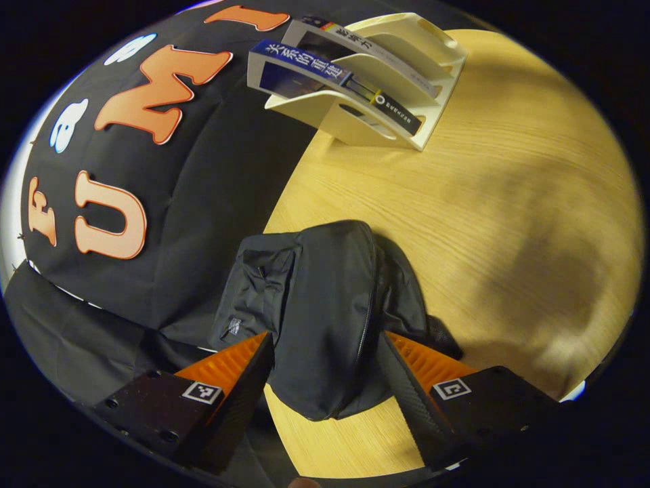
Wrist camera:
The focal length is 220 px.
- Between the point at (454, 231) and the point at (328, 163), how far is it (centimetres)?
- 36.1 centimetres
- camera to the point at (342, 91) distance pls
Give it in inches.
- 7.5 inches
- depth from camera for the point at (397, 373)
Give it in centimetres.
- 9.7 centimetres
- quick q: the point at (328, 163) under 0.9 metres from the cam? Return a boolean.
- True
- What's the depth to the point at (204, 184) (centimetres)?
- 55.3 centimetres
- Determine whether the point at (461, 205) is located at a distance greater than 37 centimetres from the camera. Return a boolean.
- False
